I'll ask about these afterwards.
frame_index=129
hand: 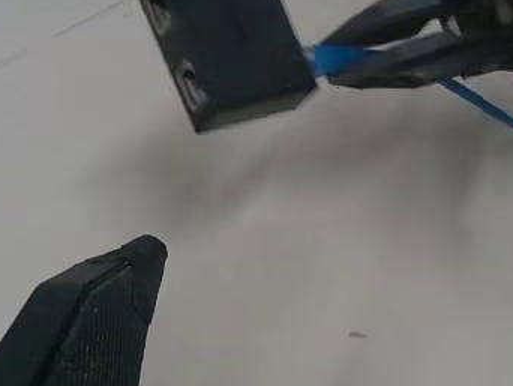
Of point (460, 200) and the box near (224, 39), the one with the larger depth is point (460, 200).
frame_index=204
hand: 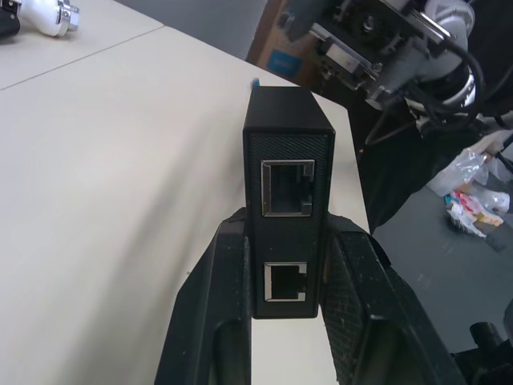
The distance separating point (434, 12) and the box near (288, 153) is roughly 21.0 centimeters.
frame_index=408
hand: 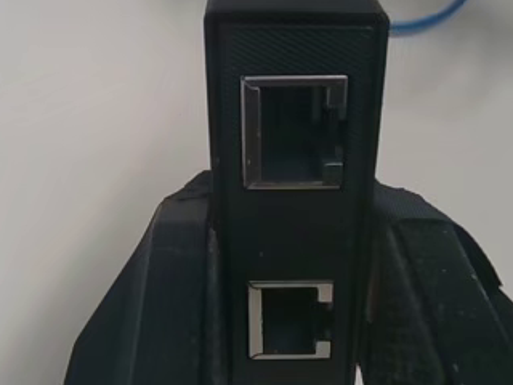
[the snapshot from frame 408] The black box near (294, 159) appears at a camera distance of 7.6 centimeters.
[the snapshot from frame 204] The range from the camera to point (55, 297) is 17.6 centimeters.
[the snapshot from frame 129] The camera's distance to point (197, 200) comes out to 26.6 centimeters.
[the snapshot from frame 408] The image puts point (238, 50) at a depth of 7.2 centimeters.
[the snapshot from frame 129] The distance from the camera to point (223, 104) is 21.0 centimeters.
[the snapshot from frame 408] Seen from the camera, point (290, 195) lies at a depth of 7.8 centimeters.
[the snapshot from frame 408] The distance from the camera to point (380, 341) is 7.8 centimeters.
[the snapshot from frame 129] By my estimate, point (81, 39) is 35.4 centimeters from the camera.
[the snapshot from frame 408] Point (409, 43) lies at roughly 33.1 centimeters from the camera.
